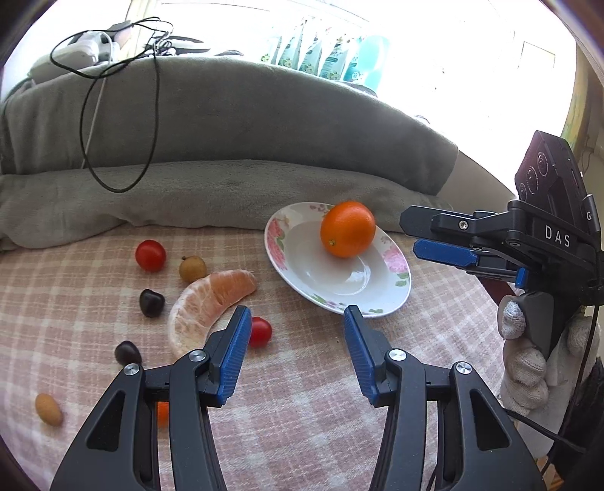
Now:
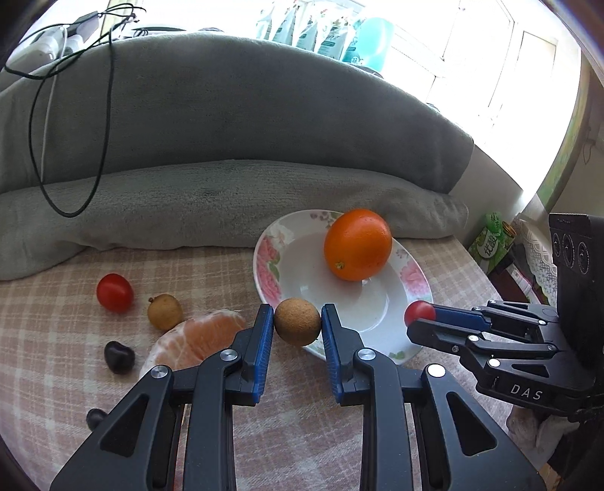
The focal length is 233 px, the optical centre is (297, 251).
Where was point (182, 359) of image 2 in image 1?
[206, 302]
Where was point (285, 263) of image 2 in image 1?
[289, 240]
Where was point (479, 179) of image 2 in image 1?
[466, 183]
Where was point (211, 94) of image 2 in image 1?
[235, 107]
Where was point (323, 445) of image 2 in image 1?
[314, 383]
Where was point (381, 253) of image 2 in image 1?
[365, 235]
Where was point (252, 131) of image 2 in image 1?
[266, 138]
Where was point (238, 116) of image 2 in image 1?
[255, 125]
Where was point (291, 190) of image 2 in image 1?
[295, 185]
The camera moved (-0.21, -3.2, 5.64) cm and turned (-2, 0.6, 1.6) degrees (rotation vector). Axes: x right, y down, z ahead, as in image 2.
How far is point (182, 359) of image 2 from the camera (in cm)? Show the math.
In image 1: (206, 302)
Lens distortion: too large to triangulate
Depth by eye: about 12.6 cm
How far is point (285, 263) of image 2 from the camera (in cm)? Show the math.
In image 1: (289, 240)
Lens distortion: small
Corrected for the turn = (289, 240) rotated by (2, -0.6, -1.6) degrees = (286, 232)
Parallax in y = 232 - 263 = -31 px
Pixels from centre = 232 - 251 = -19 px
Depth = (focal length * move down - pixels from centre * move ahead) / parallax = (233 * (-3.2) - (-19) * 5.64) / (-31) = (-745.6 - (-107.16)) / (-31) = -638.44 / (-31) = 20.6 cm
